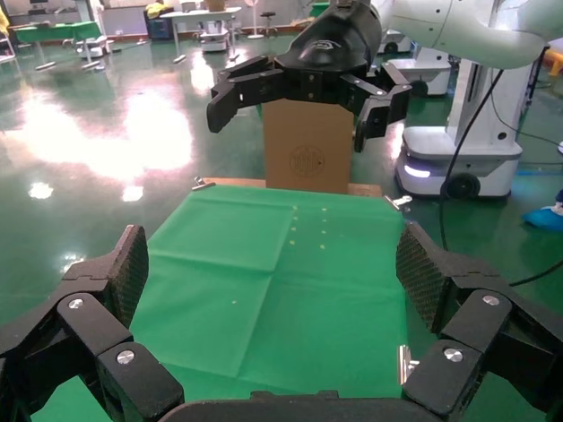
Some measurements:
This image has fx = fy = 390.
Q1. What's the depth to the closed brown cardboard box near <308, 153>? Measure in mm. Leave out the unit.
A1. 1922

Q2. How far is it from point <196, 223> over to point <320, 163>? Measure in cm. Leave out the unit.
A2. 105.0

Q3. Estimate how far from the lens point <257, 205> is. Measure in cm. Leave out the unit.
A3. 109.2

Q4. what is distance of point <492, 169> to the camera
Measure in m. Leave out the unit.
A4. 2.390

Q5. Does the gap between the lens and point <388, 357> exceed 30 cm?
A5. Yes

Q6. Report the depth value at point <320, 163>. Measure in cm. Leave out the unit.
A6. 194.9

